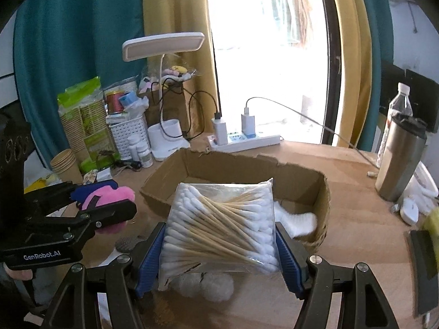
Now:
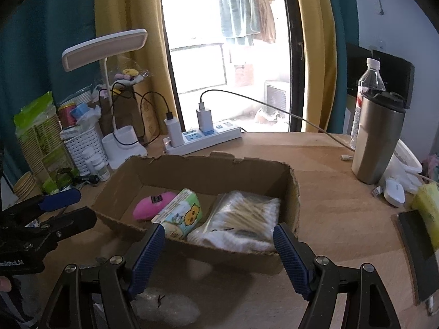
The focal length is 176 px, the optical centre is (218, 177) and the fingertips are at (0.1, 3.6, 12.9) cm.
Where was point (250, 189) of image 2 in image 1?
[287, 191]
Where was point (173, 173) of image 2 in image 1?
[220, 168]
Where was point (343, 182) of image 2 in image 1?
[366, 196]
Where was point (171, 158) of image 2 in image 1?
[220, 155]
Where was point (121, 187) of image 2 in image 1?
[170, 174]
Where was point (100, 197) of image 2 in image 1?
[149, 180]
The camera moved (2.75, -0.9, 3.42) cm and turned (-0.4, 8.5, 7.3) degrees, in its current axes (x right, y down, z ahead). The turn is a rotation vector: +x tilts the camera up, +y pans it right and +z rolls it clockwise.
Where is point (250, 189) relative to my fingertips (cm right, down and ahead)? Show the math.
Match in image 1: (287, 191)
Lens distortion: small
Corrected for the turn = (287, 191) rotated by (0.4, -8.5, -7.3) degrees = (259, 182)
Disparity in x = 259 - 250 = 9 px, too small to triangulate
Depth ≈ 25.2 cm
Right of the camera = (x - centre x) · depth / focal length = (250 - 218) · 25.2 / 176 = 4.6 cm
Down from the camera = (y - centre y) · depth / focal length = (189 - 177) · 25.2 / 176 = 1.7 cm
Offset = (right, down, depth) - fingertips = (4.6, 1.7, 25.2) - (0.1, 3.6, 12.9) = (4.5, -1.9, 12.3) cm
Would closing now pinch that exact spot? no
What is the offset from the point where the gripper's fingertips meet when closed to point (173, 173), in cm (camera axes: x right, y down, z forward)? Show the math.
Match in image 1: (220, 168)
Lens distortion: small
Corrected for the turn = (220, 168) rotated by (0.4, -8.5, -7.3) degrees = (193, 168)
Disparity in x = 193 - 173 = 20 px
Pixels from centre = 193 - 218 = -25 px
Depth = (focal length · move right - pixels from centre · move ahead) / disparity = (176 · 2.75 - (-25) · 3.42) / 20 = (484 - (-85.5)) / 20 = 569.5 / 20 = 28.5 cm
Right of the camera ≈ -7.5 cm
Down from the camera ≈ -0.7 cm
Offset = (right, down, depth) - fingertips = (-7.5, -0.7, 28.5) - (0.1, 3.6, 12.9) = (-7.6, -4.3, 15.6) cm
Would closing now pinch that exact spot? no
